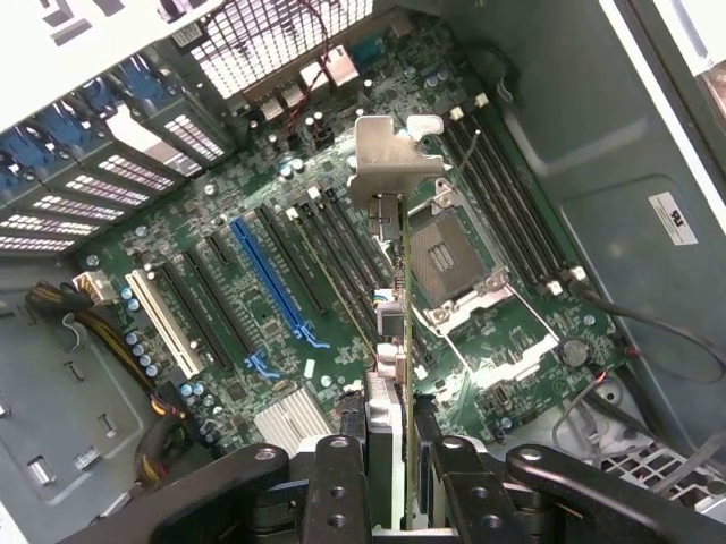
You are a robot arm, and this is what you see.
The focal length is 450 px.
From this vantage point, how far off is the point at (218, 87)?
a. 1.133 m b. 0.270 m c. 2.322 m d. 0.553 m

b

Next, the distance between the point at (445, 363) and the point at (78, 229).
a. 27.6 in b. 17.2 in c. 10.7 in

c

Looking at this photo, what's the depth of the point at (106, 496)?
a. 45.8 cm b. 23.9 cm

b

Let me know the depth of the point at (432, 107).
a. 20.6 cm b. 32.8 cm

b

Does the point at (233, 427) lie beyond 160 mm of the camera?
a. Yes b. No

a

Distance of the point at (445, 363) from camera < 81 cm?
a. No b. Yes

b

